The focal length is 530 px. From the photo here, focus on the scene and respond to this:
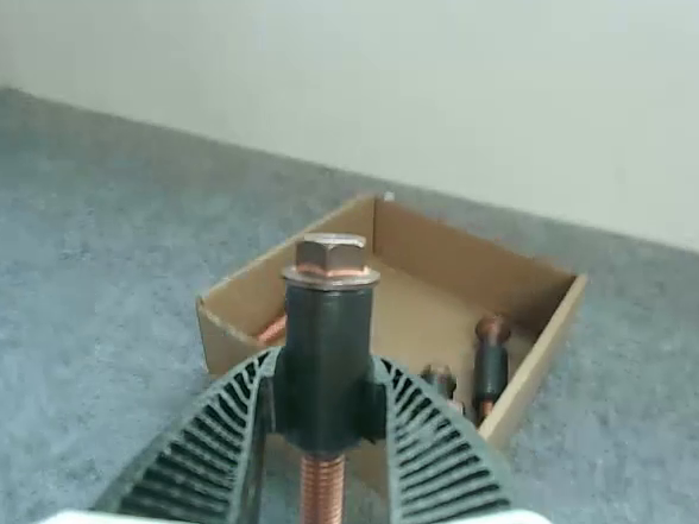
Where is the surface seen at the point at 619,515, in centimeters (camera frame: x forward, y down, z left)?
(23.6, 11.2, -11.9)

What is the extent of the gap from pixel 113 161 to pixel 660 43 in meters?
0.459

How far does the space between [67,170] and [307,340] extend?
46.7 centimetres

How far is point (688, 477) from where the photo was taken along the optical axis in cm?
25.3

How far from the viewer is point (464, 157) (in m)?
0.456

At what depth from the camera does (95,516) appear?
0.071 metres

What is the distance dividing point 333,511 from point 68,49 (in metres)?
0.617

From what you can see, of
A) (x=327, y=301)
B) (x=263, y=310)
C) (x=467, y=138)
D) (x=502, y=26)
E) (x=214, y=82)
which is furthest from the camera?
(x=214, y=82)

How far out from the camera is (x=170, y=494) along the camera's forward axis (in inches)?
3.17

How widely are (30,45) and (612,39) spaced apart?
0.589 meters

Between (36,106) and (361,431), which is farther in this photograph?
(36,106)

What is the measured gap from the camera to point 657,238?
424 mm

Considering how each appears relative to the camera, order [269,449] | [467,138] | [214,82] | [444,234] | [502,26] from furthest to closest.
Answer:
[214,82] → [467,138] → [502,26] → [444,234] → [269,449]

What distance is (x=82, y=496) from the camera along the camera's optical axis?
0.763 feet

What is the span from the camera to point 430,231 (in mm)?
349

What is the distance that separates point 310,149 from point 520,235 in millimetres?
214

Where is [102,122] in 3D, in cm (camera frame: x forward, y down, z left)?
(58.5, -15.0, 26.7)

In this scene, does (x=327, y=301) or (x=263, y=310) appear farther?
(x=263, y=310)

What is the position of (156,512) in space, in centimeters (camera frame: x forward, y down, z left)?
(7.8, 3.6, 2.8)

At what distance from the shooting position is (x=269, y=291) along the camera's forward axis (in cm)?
30.8

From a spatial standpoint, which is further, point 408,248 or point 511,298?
point 408,248

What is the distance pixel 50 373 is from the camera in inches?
11.38

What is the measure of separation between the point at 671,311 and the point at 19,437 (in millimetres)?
386
